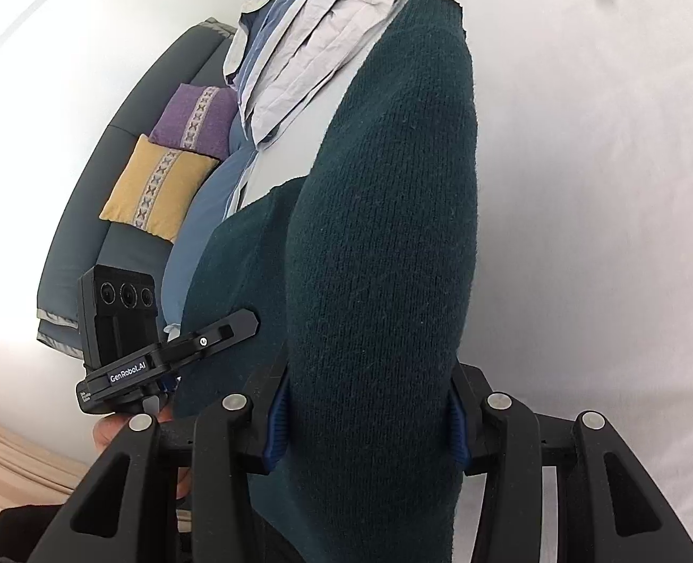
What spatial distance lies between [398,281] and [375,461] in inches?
1.99

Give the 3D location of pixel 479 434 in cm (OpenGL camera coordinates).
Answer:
(3.1, -3.8, -6.9)

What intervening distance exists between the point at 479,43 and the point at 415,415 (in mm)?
456

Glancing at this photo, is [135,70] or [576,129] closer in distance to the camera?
[576,129]

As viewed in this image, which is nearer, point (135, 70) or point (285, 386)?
point (285, 386)

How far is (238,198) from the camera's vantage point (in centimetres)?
102.5

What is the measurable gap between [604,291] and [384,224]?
0.556ft

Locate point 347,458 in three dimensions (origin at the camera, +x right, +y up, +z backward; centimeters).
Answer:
(-0.1, -5.0, -8.2)

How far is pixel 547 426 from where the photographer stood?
6.7cm

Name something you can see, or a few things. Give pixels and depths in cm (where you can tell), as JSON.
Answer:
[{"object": "grey sofa", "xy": [88, 211]}, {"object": "yellow pillow", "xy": [157, 190], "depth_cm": 126.8}, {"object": "purple pillow", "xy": [194, 118], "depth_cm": 128.7}]

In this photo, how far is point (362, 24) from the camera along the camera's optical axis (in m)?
0.56

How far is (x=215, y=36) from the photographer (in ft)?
5.12

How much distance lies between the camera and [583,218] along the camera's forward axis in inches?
7.09

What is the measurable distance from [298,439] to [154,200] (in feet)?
4.96

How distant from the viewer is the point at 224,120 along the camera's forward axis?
1.31 metres

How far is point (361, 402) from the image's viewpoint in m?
0.08

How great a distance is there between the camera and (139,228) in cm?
128.9

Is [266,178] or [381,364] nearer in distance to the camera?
[381,364]
